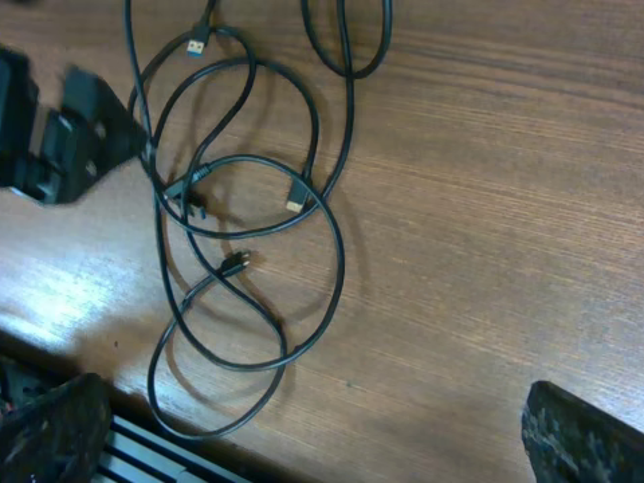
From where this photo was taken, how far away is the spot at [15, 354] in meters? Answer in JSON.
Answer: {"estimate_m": 0.44}
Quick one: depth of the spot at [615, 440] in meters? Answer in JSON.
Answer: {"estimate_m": 0.07}
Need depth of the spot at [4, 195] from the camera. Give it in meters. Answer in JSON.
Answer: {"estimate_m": 0.46}
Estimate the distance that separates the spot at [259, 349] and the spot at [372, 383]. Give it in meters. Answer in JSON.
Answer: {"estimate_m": 0.10}
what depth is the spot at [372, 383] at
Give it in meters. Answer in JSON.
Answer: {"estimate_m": 0.32}
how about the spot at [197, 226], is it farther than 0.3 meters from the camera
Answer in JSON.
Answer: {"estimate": true}
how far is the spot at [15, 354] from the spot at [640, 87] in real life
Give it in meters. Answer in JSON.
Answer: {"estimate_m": 0.59}
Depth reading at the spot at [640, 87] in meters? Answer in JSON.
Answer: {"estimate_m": 0.28}
